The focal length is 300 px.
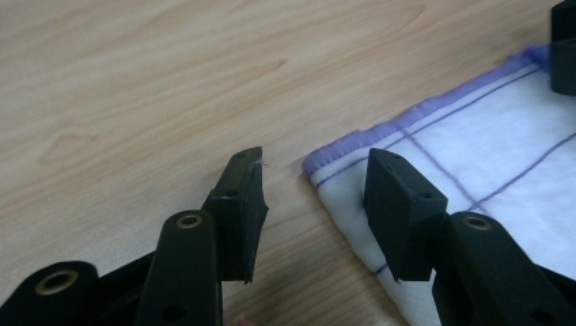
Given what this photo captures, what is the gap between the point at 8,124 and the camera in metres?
0.122

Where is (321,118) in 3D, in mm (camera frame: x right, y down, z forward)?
(15, -20, 132)

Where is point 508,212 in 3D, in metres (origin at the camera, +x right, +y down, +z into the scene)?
(0.085, 0.019, 0.112)

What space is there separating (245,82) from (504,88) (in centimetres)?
13.0

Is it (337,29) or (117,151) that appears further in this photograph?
(337,29)

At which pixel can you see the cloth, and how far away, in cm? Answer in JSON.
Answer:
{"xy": [476, 148], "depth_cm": 12.9}

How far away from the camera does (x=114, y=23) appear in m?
0.154

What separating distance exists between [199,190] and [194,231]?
0.171 ft

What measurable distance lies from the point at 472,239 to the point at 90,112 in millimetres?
146

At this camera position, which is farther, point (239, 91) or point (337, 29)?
point (337, 29)

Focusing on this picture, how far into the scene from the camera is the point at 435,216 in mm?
70

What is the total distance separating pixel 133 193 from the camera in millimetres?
111

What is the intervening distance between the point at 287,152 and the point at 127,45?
0.330 feet

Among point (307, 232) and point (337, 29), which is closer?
point (307, 232)

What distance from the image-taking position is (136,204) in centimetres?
10.9

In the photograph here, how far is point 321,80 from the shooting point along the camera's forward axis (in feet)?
0.471

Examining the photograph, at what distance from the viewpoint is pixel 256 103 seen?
0.441 feet

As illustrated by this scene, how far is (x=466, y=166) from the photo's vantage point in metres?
0.124
